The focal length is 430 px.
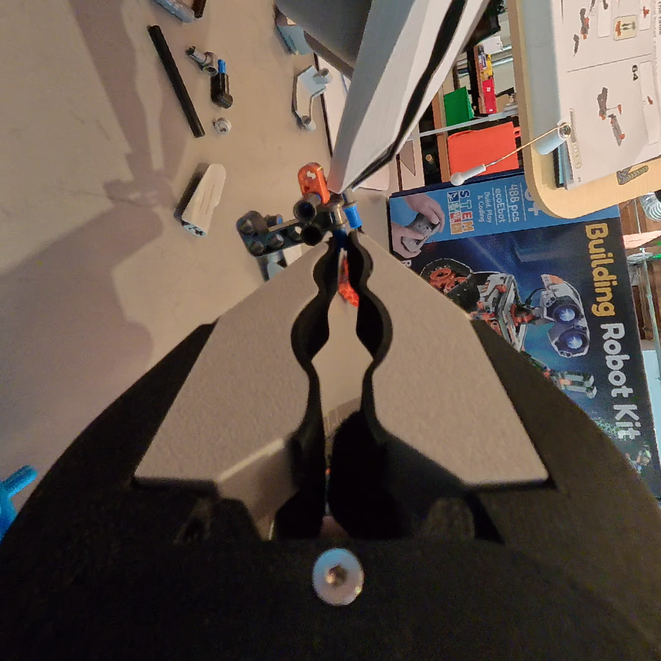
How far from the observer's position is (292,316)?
9.6cm

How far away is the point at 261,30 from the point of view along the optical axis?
0.252 m

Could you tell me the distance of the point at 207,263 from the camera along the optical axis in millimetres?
202

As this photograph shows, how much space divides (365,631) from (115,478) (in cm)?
4.1

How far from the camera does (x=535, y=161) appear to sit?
332mm

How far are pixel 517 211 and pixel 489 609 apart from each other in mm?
439

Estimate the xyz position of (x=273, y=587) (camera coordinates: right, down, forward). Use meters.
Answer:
(-0.006, 0.028, 0.053)

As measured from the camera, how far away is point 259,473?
0.070m

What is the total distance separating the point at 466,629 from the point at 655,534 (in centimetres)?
3.1

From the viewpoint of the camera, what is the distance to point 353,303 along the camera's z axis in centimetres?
35.0

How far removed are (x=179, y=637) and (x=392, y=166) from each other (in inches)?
20.87

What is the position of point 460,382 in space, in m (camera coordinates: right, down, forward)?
(0.024, 0.009, 0.081)

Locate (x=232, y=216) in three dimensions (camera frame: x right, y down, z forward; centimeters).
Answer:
(-5.0, -6.1, 21.9)

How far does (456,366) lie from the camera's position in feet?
0.275

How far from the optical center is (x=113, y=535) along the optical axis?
0.061 metres

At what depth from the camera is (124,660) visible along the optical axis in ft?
0.157
